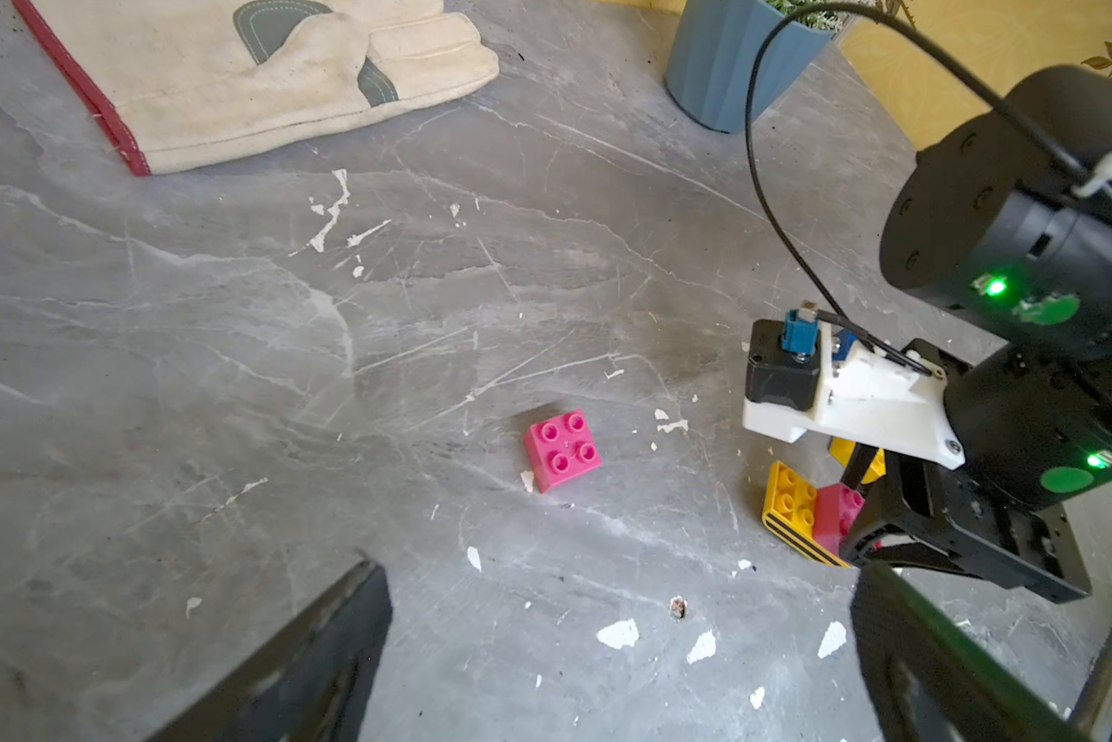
Question: Give your best guess for how wide the pink square brick seen at <560, 442> is. I need it in centimetres. Round it.
Answer: 3 cm

Question: In this picture, how far from the camera is the pink square brick seen at <560, 442>? I need it in centimetres. Round it.
Answer: 25 cm

